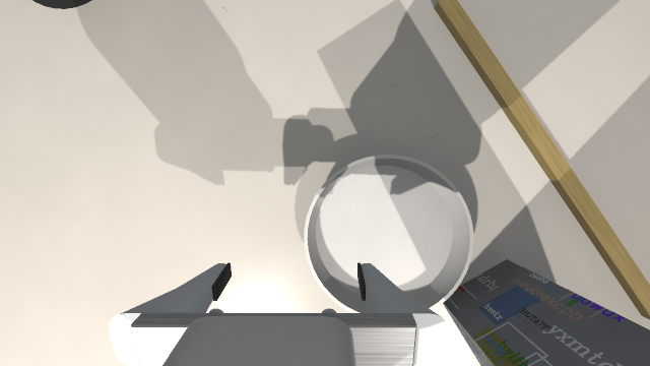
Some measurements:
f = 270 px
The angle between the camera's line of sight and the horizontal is 87°.
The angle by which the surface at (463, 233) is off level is 78°.
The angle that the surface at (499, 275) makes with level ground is 90°.
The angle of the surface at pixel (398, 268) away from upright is 90°.
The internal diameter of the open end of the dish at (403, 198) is 97 mm.
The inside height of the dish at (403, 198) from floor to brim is 16 mm.
